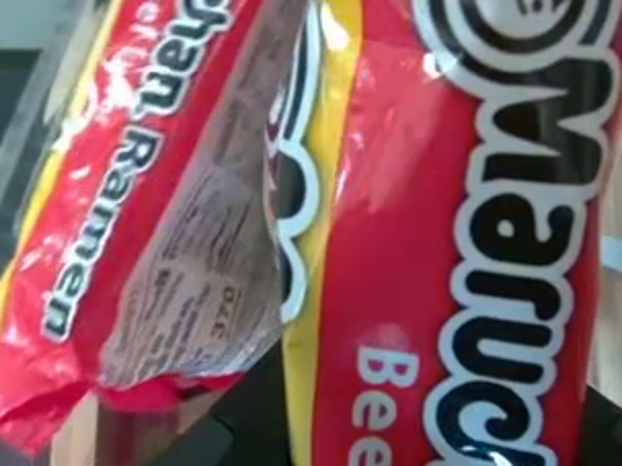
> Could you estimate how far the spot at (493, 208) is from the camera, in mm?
I'd estimate 54 millimetres.
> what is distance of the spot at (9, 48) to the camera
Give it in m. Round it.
1.21 metres, roughly.
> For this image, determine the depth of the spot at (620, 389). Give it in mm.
That's 197 millimetres.
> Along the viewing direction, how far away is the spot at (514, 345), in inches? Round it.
About 2 inches from the camera.
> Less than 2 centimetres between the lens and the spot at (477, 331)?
Nope.
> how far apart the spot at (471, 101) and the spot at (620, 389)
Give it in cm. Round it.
It's about 18 centimetres.
